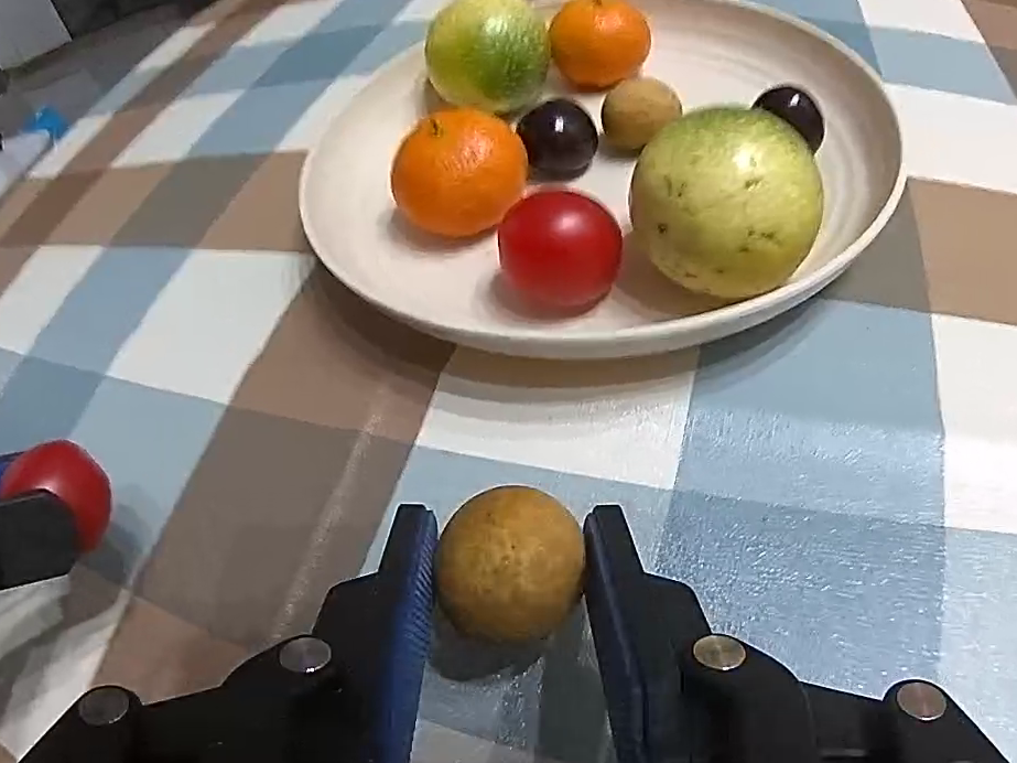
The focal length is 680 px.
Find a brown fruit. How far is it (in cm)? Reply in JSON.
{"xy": [509, 562], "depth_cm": 11.4}
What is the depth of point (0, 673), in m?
0.152
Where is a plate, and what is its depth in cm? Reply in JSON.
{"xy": [859, 167], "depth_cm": 19.4}
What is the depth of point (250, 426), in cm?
19.4
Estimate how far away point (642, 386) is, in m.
0.174
